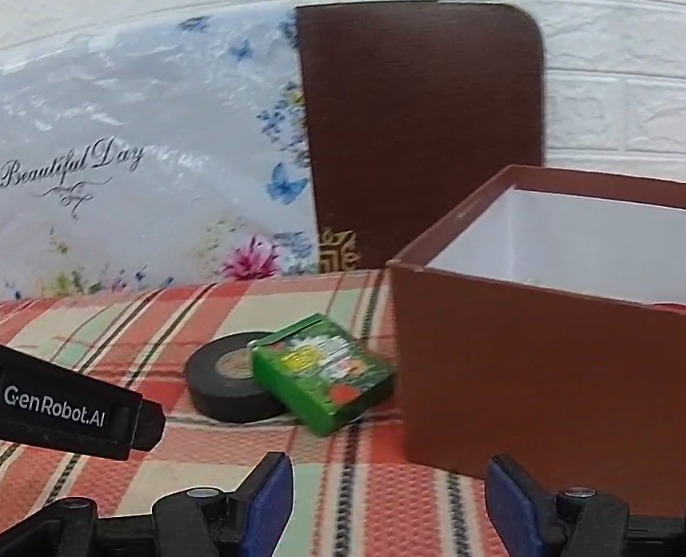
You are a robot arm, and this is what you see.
Question: what depth is pixel [194, 167] at
a) 52 centimetres b) 12 centimetres c) 108 centimetres d) 25 centimetres
Answer: a

Question: Say the depth of pixel [432, 399].
a) 12 centimetres b) 25 centimetres
Answer: b

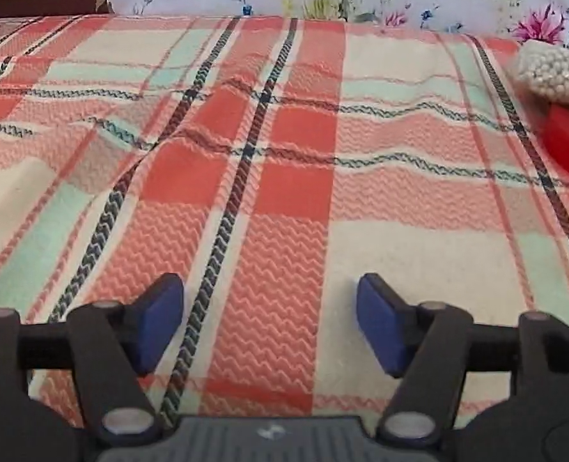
Question: what depth is pixel [421, 171] at
a) 21 centimetres b) 6 centimetres c) 11 centimetres
Answer: a

Question: Say the depth of pixel [171, 386].
a) 13 centimetres b) 22 centimetres c) 8 centimetres
Answer: a

